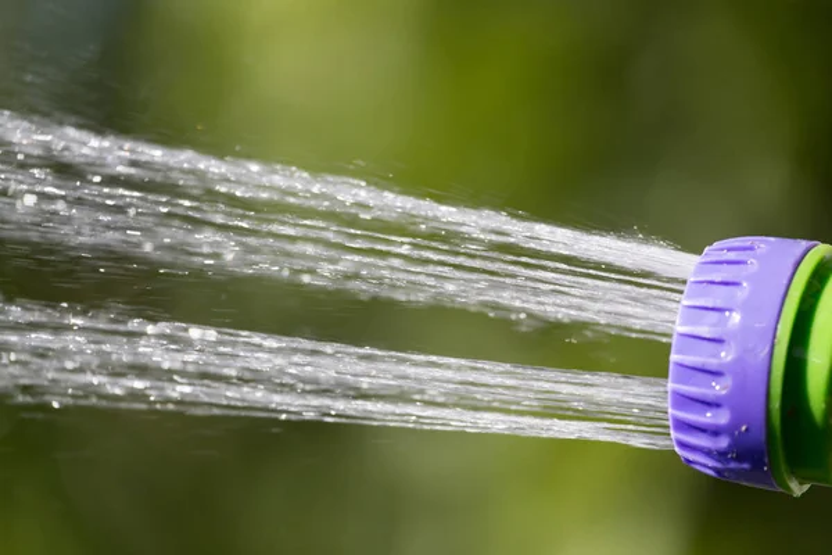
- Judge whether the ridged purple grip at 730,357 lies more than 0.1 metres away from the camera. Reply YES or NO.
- YES
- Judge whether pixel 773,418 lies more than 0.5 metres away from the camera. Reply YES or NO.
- NO
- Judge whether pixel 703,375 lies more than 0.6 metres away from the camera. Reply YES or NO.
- NO
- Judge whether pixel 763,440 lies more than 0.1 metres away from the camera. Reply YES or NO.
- YES
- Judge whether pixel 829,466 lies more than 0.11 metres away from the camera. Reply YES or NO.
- YES
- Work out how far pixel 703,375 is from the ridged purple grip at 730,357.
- 0.8 centimetres
